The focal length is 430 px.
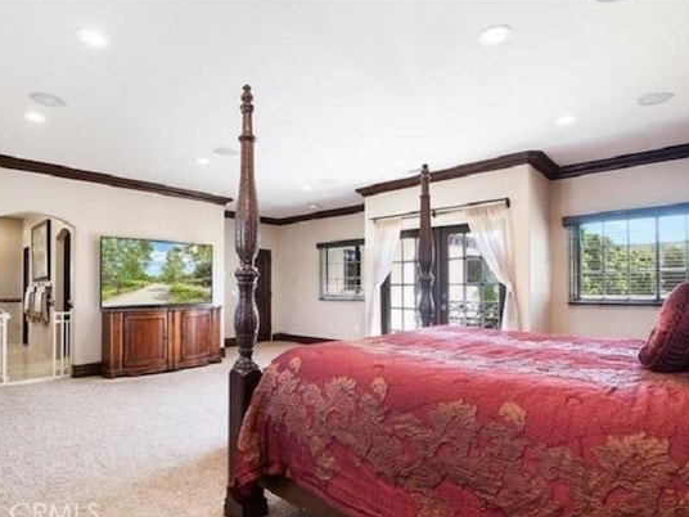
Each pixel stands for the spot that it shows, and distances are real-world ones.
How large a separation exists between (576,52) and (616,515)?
263cm

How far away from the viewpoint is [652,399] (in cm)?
139

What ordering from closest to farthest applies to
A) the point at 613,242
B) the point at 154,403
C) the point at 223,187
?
the point at 154,403 < the point at 613,242 < the point at 223,187

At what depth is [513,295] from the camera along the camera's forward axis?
503 cm

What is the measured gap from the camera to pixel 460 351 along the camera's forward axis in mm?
2307

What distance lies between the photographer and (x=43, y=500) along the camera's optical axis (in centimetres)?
231

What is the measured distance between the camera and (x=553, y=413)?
1.42m

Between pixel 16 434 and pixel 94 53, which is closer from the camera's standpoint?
pixel 94 53

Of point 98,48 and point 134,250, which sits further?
point 134,250

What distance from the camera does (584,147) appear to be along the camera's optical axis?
15.5 feet

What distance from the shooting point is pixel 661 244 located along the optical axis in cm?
490

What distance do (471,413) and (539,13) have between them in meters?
2.13

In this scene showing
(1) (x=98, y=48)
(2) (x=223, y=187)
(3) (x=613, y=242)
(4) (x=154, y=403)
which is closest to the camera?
(1) (x=98, y=48)

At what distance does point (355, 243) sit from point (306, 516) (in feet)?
19.3

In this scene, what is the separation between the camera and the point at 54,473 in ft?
8.62

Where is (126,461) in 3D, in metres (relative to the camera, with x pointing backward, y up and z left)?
(-2.85, -1.37, 1.47)

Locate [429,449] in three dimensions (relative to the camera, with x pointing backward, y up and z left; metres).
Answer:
(-1.60, -0.70, -0.31)

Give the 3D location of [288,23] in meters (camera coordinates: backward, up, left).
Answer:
(-2.41, 1.30, 0.31)

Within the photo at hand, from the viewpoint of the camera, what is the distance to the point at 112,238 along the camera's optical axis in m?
5.65

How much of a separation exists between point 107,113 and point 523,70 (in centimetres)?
327

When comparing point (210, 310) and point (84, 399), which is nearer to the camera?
point (84, 399)

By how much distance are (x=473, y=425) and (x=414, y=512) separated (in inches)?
16.1

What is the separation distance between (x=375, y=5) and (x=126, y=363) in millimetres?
5052
